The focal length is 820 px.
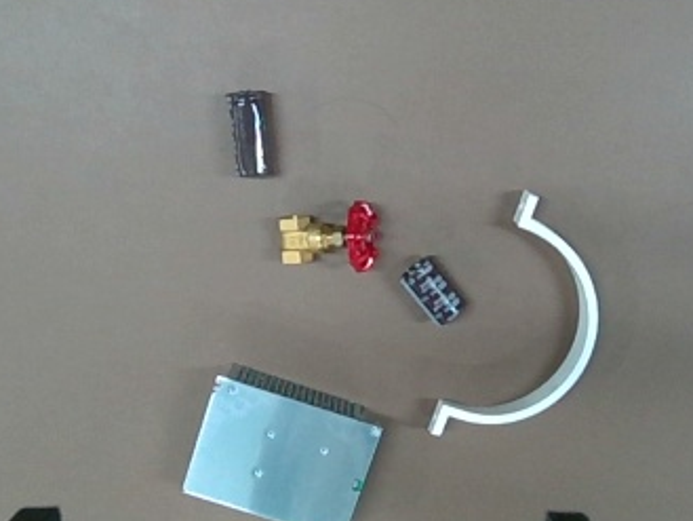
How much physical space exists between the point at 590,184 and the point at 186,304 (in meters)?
0.325

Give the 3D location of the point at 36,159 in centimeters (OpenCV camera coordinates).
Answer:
(-23.6, -7.7, 62.3)

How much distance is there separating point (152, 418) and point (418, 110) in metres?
0.321

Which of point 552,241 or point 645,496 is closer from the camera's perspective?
point 552,241

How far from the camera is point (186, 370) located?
0.650 meters

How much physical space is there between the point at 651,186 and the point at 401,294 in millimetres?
208

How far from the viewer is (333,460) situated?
619mm

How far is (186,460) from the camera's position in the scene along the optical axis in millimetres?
663

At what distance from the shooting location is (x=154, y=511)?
671mm

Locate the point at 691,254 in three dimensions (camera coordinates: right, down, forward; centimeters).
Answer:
(26.7, -0.5, 62.6)

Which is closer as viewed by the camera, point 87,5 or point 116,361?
point 87,5

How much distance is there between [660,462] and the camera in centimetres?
65.6

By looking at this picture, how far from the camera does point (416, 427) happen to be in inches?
25.76

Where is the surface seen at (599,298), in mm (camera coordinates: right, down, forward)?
(197, 29, 634)

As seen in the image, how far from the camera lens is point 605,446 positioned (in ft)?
2.147

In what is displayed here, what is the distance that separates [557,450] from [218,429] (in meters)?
0.270

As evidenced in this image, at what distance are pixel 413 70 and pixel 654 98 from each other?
182 mm

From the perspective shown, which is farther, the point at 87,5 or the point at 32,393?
the point at 32,393

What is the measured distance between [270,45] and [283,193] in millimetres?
110

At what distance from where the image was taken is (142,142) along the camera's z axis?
62.0cm

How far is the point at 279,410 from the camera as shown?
0.614 metres
